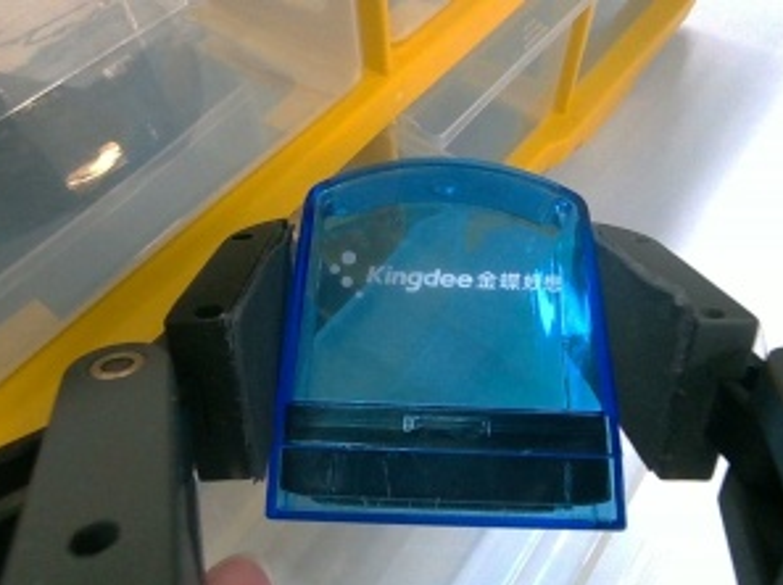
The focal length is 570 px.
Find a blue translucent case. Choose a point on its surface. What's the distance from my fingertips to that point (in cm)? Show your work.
Where the fingertips would meet: pixel (423, 291), depth ≈ 10.8 cm
Blue translucent case: pixel (449, 428), depth ≈ 7.7 cm
Ahead = object depth - fingertip depth = 7.7 - 10.8 = -3.1 cm
Right of the fingertips ≈ 0.2 cm
Down from the fingertips ≈ 2.0 cm
Straight-line distance = sqrt(ahead^2 + right^2 + down^2) = sqrt((-3.1)^2 + 0.2^2 + 2.0^2) = 3.7 cm
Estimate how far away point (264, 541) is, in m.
0.20
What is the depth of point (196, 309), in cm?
7.4
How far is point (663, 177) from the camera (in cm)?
27.5
